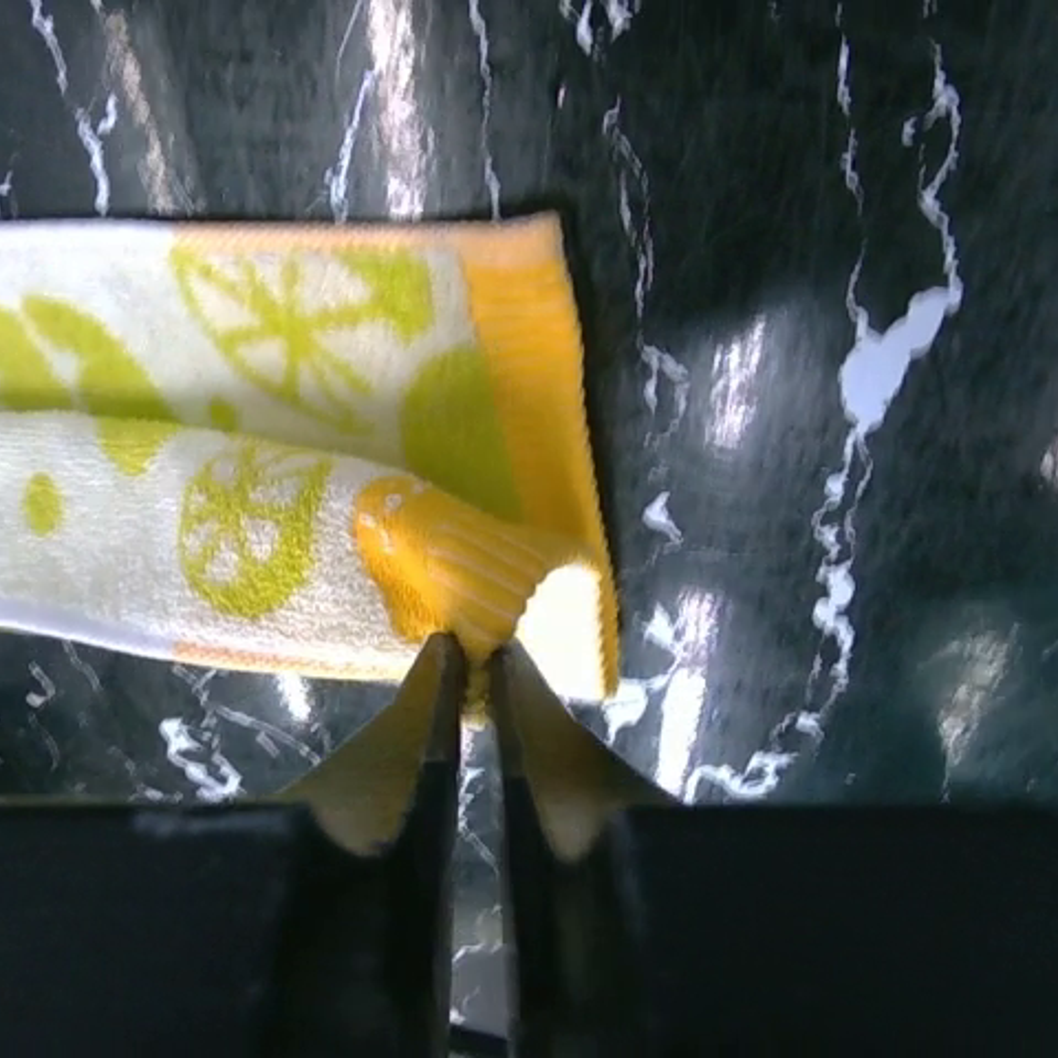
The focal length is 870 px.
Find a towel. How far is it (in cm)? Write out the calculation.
Pixel: (234, 446)
Edges: (193, 225), (193, 662)
Size in the image = 662 - 225 = 437 px
Actual size ≈ 8.9 cm
Depth = focal length × actual size / size in the image = 870 × 8.9 / 437 = 17.7 cm
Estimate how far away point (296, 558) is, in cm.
16.7
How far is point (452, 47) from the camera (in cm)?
13.4
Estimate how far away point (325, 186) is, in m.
0.15
